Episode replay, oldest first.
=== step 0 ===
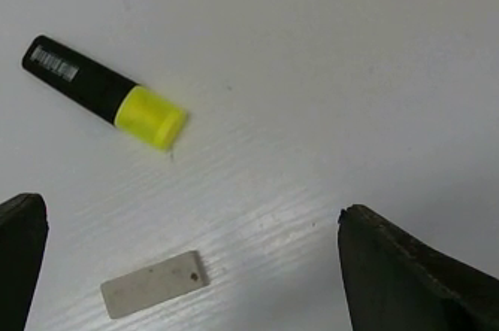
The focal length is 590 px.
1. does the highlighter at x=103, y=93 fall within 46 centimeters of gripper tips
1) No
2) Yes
2) Yes
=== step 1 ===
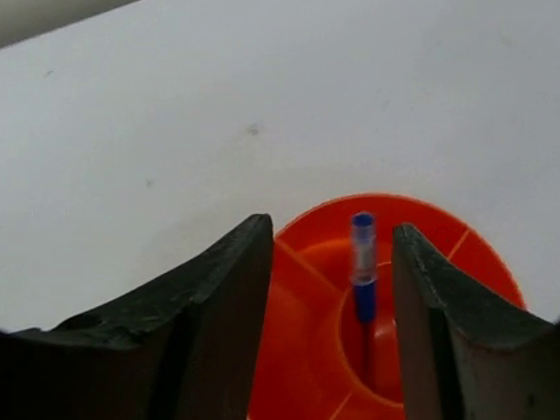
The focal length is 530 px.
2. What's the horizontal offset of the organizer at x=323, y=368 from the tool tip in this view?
0.6 centimeters to the left
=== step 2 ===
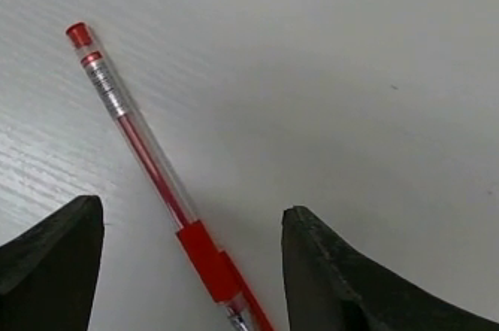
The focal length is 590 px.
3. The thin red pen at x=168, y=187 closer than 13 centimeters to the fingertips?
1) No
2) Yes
2) Yes
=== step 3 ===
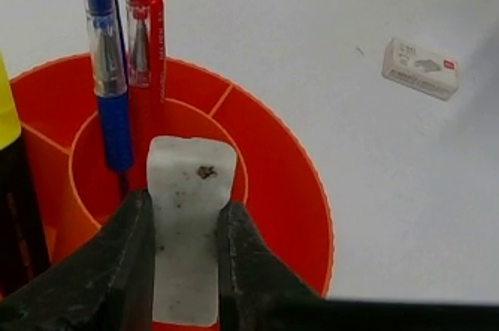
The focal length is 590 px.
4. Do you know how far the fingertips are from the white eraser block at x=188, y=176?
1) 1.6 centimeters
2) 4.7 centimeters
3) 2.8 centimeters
1) 1.6 centimeters
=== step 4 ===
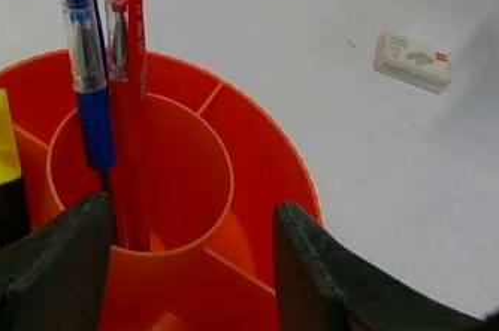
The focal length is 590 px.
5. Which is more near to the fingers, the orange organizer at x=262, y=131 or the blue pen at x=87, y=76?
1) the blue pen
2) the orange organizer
1) the blue pen
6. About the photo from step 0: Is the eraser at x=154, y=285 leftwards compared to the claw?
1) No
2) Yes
2) Yes
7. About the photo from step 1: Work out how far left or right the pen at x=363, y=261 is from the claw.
1.2 centimeters to the right
